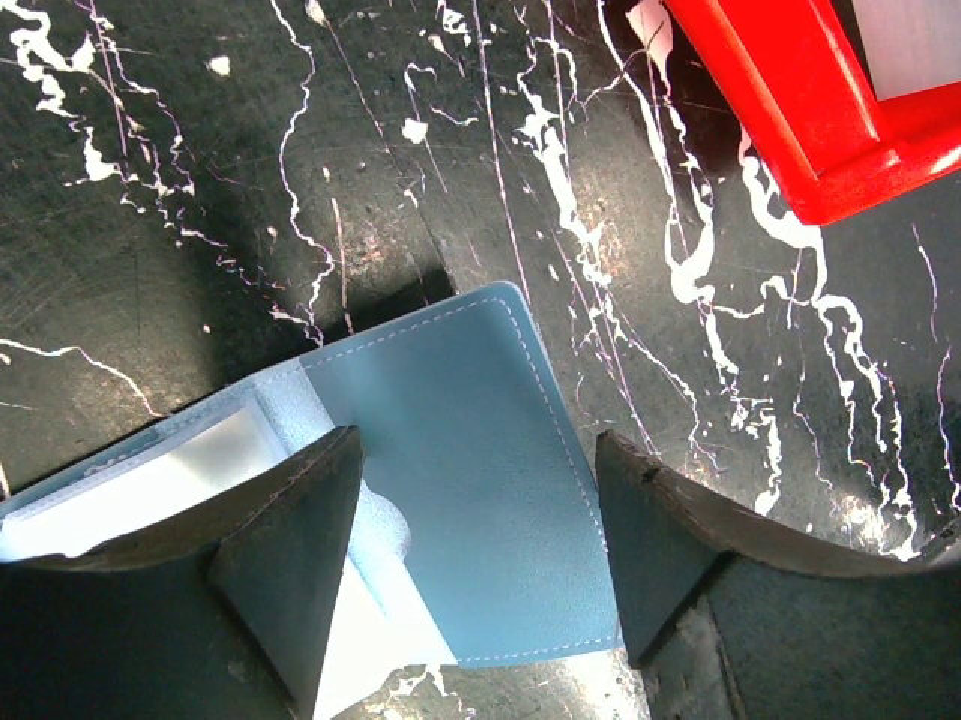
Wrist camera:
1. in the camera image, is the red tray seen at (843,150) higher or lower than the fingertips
higher
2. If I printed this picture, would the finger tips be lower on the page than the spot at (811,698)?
no
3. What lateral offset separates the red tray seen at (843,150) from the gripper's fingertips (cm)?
right: 10.0 cm
